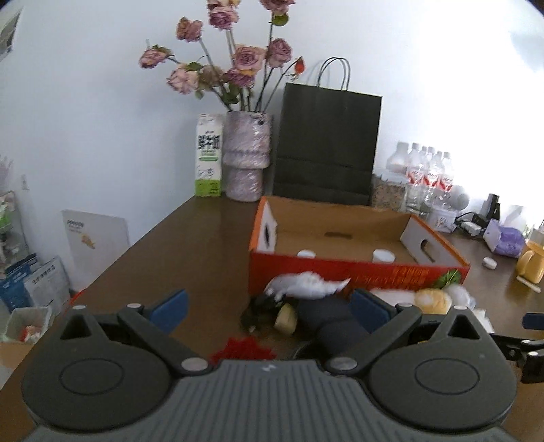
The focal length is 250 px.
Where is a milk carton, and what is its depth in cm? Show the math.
Position in the image: (208, 156)
Opposite edges: (195, 155), (221, 155)
Size in the image = 221 - 195 = 26 px
Real size ~ 7.2 cm
Depth = focal length * real size / size in the image = 250 * 7.2 / 26 = 69.2 cm
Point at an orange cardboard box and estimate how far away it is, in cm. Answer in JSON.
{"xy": [357, 269], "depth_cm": 29.8}
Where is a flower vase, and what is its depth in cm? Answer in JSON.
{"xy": [247, 160], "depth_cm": 64.1}
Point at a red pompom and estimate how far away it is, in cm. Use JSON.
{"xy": [243, 350], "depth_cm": 20.7}
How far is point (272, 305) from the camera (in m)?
0.299
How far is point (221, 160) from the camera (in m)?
0.684
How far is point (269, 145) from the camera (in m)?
0.657
